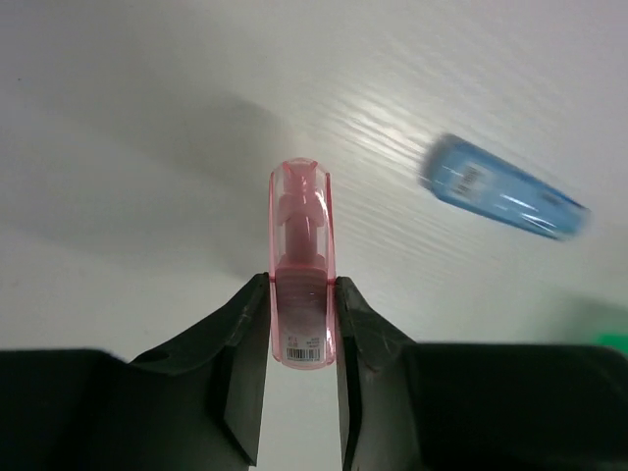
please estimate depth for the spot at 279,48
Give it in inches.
6.0
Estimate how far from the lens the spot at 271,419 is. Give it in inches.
9.8
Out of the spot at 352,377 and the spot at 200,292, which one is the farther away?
spot at 200,292
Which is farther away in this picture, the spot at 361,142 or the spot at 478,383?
spot at 361,142
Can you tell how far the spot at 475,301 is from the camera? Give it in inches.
8.8
